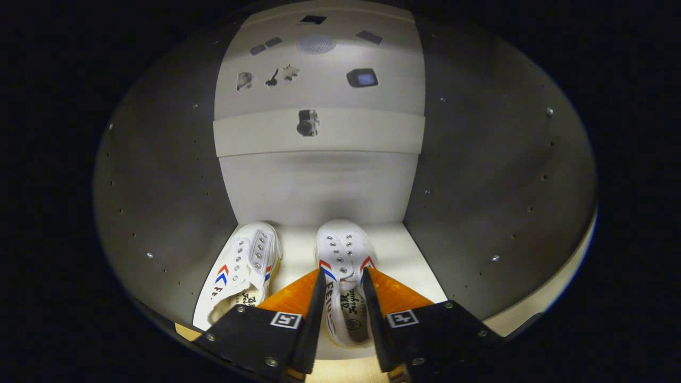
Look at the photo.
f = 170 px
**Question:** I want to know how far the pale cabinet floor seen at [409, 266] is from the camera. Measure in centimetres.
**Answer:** about 23.9 cm

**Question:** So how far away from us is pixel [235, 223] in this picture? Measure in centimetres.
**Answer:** about 30.4 cm

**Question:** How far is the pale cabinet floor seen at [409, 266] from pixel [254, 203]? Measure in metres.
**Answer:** about 0.294 m

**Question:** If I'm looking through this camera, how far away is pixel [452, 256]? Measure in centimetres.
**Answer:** about 18.0 cm

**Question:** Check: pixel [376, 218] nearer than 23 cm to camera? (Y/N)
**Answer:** N

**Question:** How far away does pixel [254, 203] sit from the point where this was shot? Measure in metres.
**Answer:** about 0.289 m

